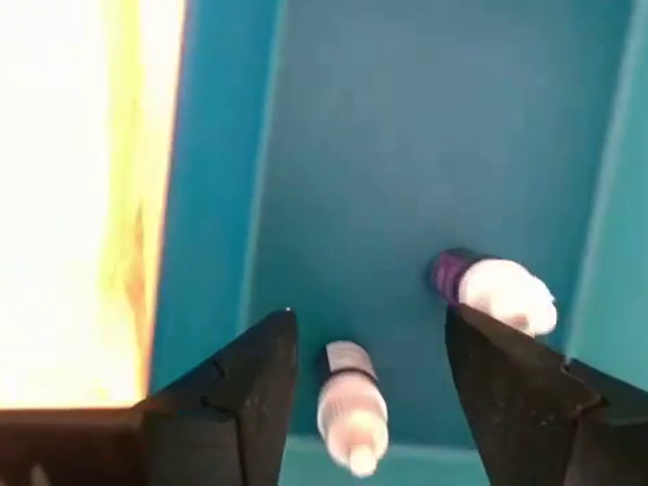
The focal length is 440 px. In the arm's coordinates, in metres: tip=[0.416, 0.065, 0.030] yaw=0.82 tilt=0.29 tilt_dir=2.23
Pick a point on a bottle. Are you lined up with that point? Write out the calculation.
Bottle: at (351, 405)
Where the gripper would land: (364, 297)
Offset right in the picture ≈ -0.006 m
Offset up in the picture ≈ -0.021 m
Picture right, in the arm's axes = (cos(yaw), sin(yaw)) = (cos(0.82), sin(0.82)) = (0.682, 0.731)
Picture up, in the arm's axes = (-sin(yaw), cos(yaw)) = (-0.731, 0.682)
Move = offset right × picture right + offset up × picture up = -0.006 × (0.682, 0.731) + (-0.021) × (-0.731, 0.682) = (0.011, -0.019) m
Target = tip + move = (0.416, 0.065) + (0.011, -0.019) = (0.427, 0.046) m
Distance to move = √(0.011² + (-0.019)²) = 0.022 m
Lined up (within 0.02 m)? 0.022 ≥ 0.02, so no
